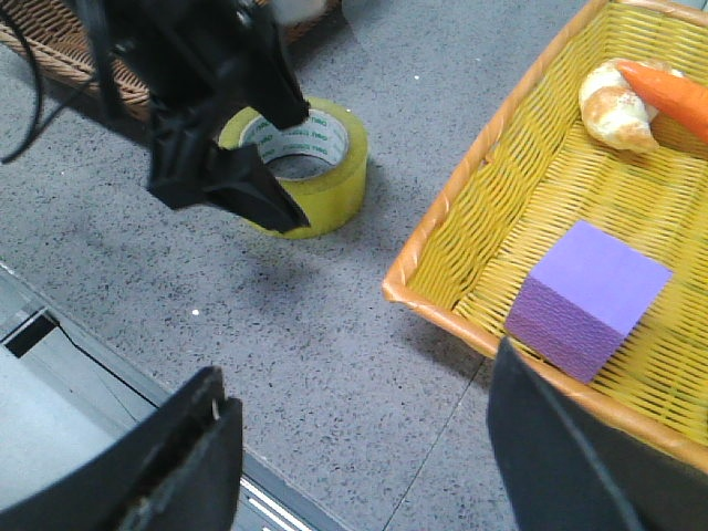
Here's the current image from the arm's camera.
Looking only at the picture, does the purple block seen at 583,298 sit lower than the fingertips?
no
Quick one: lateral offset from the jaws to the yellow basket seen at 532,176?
right 13.9 centimeters
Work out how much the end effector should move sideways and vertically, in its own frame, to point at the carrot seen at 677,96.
right 24.3 centimeters / up 3.5 centimeters
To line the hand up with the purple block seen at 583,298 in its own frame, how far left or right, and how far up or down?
right 12.3 centimeters / down 5.8 centimeters
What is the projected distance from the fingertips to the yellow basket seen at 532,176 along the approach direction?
about 33.0 centimeters
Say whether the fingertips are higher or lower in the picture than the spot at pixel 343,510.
higher
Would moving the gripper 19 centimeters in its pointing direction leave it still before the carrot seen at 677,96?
yes
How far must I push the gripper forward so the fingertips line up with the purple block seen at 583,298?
about 17.6 centimeters
